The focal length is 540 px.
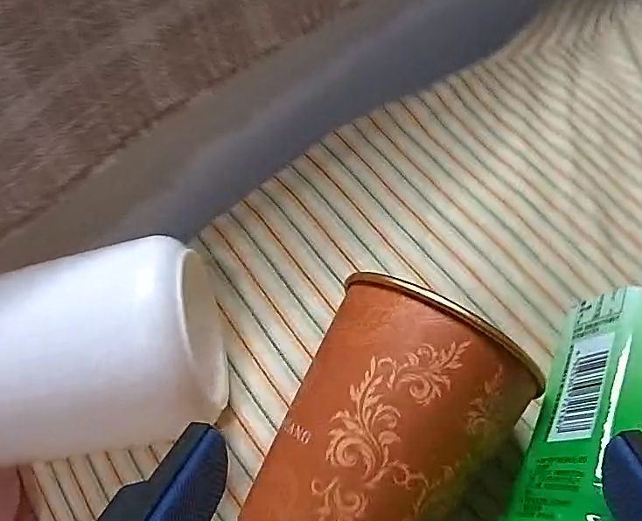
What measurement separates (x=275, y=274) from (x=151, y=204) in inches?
2.54

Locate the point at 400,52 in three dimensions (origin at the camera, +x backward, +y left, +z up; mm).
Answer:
(-275, -40, 114)

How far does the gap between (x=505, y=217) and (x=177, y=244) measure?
0.461ft

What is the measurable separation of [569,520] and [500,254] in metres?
0.127

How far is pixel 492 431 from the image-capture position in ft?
0.448

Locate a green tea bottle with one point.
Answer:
[590,488]

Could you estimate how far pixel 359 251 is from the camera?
0.754ft

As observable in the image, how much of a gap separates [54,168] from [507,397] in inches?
6.90

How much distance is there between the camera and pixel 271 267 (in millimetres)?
232

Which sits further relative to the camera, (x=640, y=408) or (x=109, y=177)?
(x=109, y=177)

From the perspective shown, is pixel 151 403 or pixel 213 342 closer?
pixel 151 403

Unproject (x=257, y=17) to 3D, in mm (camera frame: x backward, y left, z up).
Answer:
(-205, 29, 99)

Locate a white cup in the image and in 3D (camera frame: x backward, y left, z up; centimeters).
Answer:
(83, 349), at (-15.1, 7.3, -2.5)

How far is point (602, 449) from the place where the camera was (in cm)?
12.1

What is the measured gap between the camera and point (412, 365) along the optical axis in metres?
0.134

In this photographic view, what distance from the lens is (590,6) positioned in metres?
0.306

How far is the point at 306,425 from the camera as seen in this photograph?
0.141 meters

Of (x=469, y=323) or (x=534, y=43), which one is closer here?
(x=469, y=323)

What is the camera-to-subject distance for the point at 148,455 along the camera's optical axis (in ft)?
0.640
